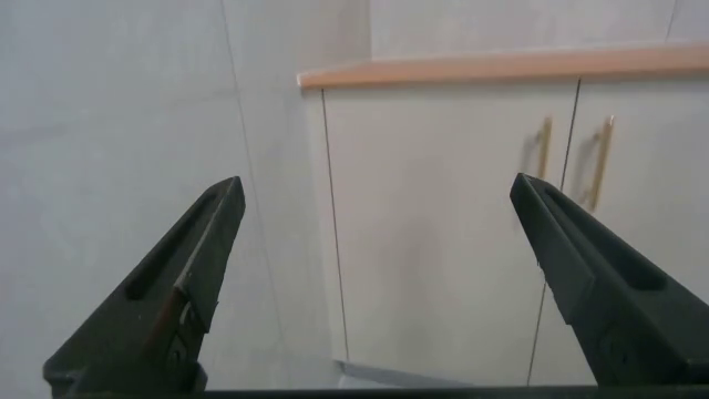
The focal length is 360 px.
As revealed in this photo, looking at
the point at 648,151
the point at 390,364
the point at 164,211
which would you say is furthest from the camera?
the point at 390,364

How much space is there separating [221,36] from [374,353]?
2.354 feet

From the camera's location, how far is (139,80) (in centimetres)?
33.9

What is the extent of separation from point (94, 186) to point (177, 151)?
0.096m

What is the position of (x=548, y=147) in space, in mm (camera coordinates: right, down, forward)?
(314, -90, 567)

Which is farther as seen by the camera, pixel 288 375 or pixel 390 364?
pixel 390 364

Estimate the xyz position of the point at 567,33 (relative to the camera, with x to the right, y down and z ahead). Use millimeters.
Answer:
(602, -473, 985)

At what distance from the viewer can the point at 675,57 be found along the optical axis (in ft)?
1.705

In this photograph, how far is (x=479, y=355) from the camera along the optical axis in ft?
2.538

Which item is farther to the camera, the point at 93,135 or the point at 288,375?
the point at 288,375

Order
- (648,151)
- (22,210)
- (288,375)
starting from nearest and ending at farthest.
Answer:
(22,210) → (648,151) → (288,375)

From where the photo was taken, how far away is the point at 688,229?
57.7 centimetres

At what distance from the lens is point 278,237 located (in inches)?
23.00

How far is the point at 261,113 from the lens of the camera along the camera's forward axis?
0.528 meters

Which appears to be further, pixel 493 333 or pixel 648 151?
pixel 493 333

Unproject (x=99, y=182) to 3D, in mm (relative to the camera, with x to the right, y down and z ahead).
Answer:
(-215, -19, 307)

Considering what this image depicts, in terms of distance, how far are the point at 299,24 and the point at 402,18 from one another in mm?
553

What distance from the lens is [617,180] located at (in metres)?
0.570

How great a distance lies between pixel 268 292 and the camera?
564mm

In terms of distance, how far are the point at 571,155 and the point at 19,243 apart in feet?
2.219

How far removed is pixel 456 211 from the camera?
654mm

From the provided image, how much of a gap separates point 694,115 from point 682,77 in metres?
0.063

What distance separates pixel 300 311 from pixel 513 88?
0.532 m
